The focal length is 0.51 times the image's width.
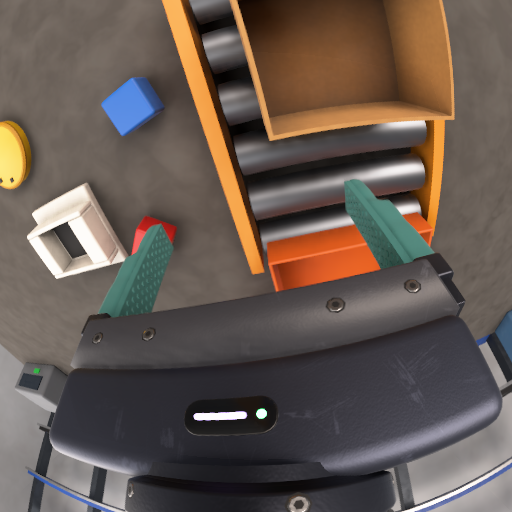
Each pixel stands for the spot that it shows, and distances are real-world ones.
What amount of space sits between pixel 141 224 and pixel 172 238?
0.156ft

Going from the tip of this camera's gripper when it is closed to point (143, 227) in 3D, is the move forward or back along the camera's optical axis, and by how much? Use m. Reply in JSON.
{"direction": "forward", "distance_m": 0.172}

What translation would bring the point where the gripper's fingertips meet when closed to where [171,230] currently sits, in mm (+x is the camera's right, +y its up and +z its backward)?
(-115, 11, -195)

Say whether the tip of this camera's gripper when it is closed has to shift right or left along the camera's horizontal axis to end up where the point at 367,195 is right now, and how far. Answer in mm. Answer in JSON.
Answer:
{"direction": "right", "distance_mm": 57}

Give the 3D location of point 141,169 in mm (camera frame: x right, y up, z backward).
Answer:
(-150, 113, -304)

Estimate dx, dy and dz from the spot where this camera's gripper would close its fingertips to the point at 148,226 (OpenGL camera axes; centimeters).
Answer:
(-14.4, 1.6, -17.8)

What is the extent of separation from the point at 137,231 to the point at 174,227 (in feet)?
0.182

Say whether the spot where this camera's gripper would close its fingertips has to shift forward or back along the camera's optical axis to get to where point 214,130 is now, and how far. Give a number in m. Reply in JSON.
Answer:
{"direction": "forward", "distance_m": 0.079}

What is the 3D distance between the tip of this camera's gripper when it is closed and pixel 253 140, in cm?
13.8

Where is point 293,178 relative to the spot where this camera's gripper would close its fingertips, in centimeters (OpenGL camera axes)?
(4.5, 6.4, -13.3)

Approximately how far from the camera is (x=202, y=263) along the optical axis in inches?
15.89

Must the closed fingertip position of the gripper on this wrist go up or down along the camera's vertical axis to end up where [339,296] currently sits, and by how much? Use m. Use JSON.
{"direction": "down", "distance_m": 0.034}

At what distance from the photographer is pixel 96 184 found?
1.021 feet

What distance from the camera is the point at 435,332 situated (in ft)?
0.146

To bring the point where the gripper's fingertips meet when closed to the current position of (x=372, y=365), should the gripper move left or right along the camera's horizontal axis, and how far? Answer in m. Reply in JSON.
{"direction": "right", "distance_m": 0.025}

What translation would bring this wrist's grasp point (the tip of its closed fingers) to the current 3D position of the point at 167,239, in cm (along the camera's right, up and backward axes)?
(-5.3, -1.4, -0.4)

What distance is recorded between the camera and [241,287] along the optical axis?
438mm

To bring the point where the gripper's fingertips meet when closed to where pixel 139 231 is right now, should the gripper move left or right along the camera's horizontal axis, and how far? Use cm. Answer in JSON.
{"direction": "left", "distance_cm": 15.2}

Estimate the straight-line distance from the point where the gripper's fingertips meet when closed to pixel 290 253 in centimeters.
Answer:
15.3

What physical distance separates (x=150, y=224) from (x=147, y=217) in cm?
1.6
